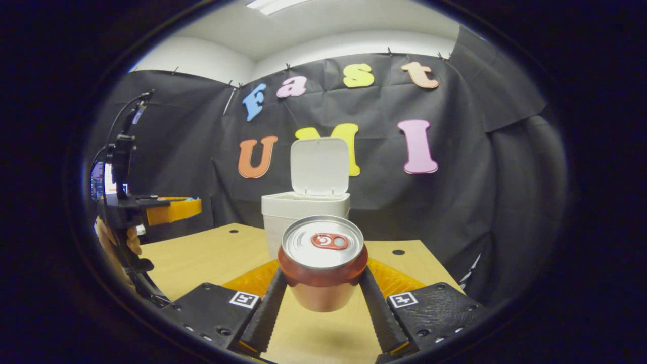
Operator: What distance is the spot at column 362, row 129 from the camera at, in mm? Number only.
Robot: 746
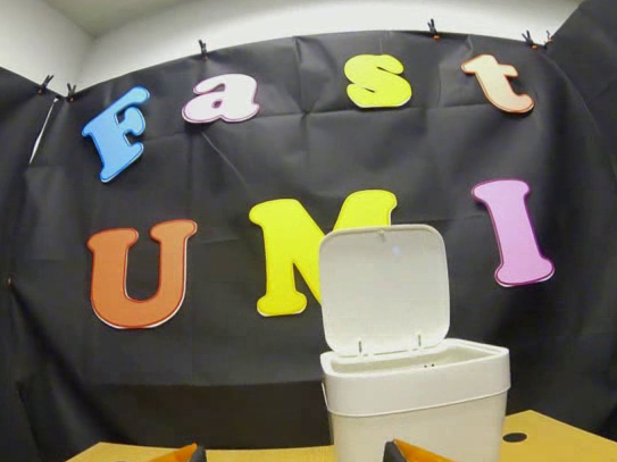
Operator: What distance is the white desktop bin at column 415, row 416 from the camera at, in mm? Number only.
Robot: 262
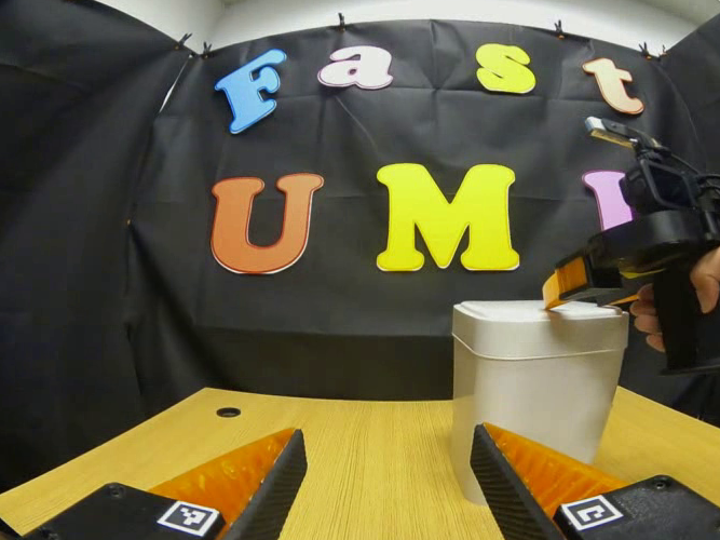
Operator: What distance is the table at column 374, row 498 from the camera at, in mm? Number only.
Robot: 336
